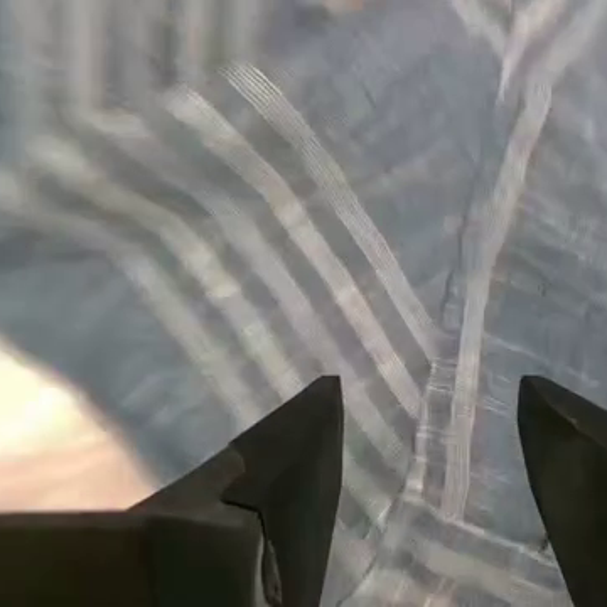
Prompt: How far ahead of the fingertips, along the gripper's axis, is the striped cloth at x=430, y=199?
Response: 4.4 in.

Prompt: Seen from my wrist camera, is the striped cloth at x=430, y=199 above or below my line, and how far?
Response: 0.9 in up.

